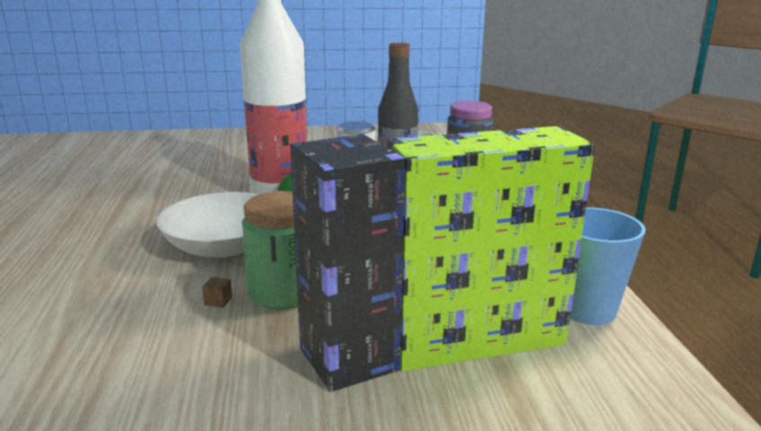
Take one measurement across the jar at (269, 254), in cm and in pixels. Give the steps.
Physical span: about 12.5 cm
Endpoints: (266, 192), (272, 308)
Span in the image = sqrt((272 - 266)^2 + (308 - 192)^2) = 116 px
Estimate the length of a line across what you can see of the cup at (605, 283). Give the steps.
Physical span: about 12.1 cm
Endpoints: (600, 324), (616, 212)
Span in the image = sqrt((616 - 600)^2 + (324 - 212)^2) = 113 px
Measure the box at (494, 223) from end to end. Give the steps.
Physical span: about 21.5 cm
Endpoints: (490, 131), (502, 354)
Span in the image = sqrt((502 - 490)^2 + (354 - 131)^2) = 223 px
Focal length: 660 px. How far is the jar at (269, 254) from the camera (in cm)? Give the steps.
Depth = focal length * physical span / span in the image = 660 * 12.5 / 116 = 71.1 cm
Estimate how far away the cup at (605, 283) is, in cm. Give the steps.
Depth = focal length * physical span / span in the image = 660 * 12.1 / 113 = 70.7 cm
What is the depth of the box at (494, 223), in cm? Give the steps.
Depth = focal length * physical span / span in the image = 660 * 21.5 / 223 = 63.6 cm
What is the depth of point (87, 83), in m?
1.294
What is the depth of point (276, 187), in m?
0.954
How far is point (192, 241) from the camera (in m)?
0.770
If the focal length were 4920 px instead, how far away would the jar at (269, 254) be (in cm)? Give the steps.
Depth = focal length * physical span / span in the image = 4920 * 12.5 / 116 = 530.2 cm
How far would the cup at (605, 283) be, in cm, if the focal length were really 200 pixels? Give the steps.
Depth = focal length * physical span / span in the image = 200 * 12.1 / 113 = 21.4 cm
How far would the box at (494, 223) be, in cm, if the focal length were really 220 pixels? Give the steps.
Depth = focal length * physical span / span in the image = 220 * 21.5 / 223 = 21.2 cm
